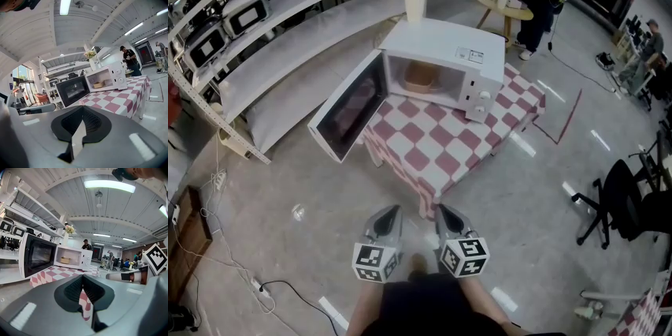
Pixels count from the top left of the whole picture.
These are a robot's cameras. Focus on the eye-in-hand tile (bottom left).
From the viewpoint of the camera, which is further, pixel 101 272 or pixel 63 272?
pixel 101 272

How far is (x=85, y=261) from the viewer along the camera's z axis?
553mm

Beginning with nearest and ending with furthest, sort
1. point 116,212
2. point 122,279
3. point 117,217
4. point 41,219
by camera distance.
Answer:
1. point 122,279
2. point 41,219
3. point 116,212
4. point 117,217

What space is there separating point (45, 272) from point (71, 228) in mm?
665

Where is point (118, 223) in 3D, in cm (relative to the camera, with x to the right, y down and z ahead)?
(168.3, -138.5, 195.0)

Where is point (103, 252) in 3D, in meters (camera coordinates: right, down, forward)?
(1.970, 0.019, 4.822)

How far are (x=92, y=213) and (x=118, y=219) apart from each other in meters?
1.28

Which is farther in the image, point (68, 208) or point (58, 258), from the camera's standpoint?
point (68, 208)

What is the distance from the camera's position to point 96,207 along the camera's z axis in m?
1.57

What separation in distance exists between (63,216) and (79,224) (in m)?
1.29

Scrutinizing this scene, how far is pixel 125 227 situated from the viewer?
218.6 centimetres

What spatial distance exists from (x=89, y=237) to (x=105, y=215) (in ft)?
9.30

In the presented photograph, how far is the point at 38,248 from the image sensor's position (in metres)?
0.25

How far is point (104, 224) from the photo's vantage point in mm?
2537

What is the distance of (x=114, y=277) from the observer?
111 millimetres

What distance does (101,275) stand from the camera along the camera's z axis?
241.8 cm

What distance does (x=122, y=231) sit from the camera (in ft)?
8.86
